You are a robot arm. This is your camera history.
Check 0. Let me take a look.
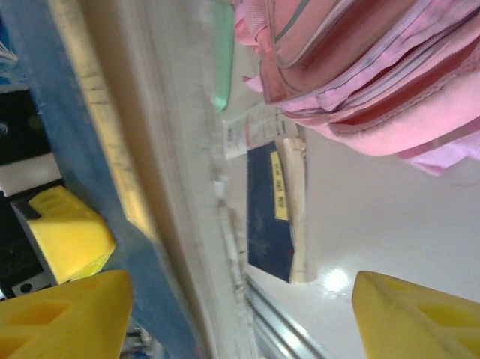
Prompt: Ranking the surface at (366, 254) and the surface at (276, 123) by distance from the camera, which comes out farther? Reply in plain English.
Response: I think the surface at (276, 123).

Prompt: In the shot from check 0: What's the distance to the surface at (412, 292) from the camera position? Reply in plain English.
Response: Approximately 0.075 metres.

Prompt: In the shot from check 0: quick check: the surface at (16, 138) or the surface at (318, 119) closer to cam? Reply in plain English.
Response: The nearer one is the surface at (16, 138).

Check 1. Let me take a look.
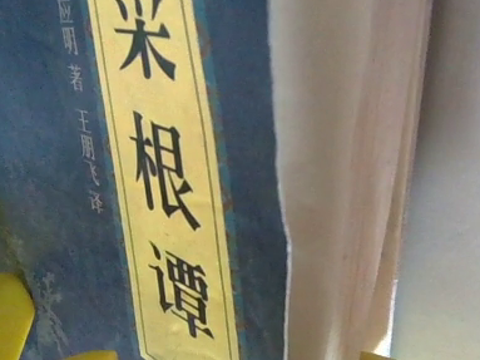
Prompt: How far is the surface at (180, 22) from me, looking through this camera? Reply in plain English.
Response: I'd estimate 0.068 metres.

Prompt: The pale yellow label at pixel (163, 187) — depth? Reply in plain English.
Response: The pale yellow label at pixel (163, 187) sits about 0.082 metres away.

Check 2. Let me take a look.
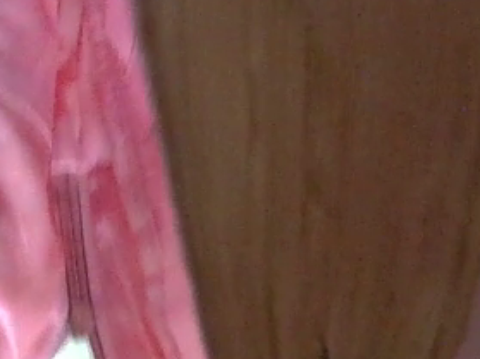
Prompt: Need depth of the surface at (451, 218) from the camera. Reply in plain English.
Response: 0.057 metres or so.

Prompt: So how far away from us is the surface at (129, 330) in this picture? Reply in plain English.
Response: The surface at (129, 330) sits about 0.253 metres away.

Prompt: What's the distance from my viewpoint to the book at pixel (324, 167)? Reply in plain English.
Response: The book at pixel (324, 167) sits about 0.056 metres away.

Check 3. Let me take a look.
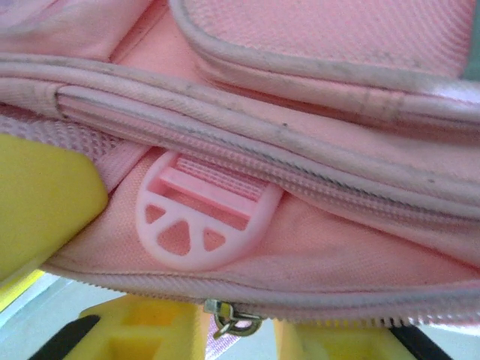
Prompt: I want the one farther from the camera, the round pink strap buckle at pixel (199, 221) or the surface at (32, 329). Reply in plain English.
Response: Looks like the surface at (32, 329).

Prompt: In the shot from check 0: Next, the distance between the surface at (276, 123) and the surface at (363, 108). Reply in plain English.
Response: Roughly 0.197 metres.

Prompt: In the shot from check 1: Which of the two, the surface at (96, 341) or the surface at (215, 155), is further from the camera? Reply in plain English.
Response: The surface at (96, 341) is more distant.

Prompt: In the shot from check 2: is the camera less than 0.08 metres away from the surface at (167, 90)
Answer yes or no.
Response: Yes

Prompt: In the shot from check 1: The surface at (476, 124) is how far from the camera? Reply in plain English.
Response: It's roughly 0.076 metres from the lens.

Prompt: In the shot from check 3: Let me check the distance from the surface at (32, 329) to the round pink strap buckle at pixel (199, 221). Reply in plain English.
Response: About 0.203 metres, straight-line.

